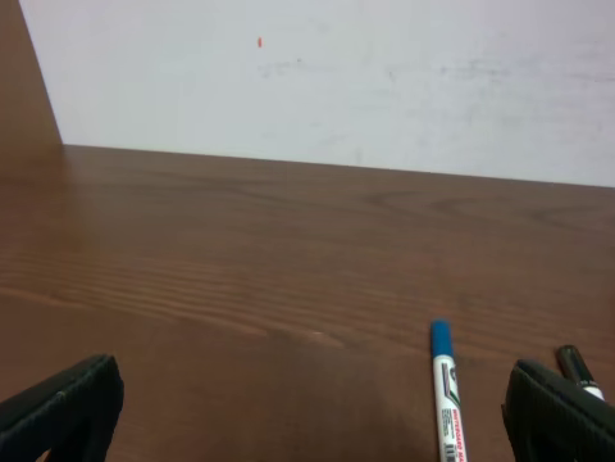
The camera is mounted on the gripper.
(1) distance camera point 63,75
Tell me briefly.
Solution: Looks like 66.9cm.
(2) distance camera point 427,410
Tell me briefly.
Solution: Looks like 27.5cm.
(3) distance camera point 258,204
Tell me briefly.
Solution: Looks like 53.2cm.
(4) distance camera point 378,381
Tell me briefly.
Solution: Looks like 29.6cm.
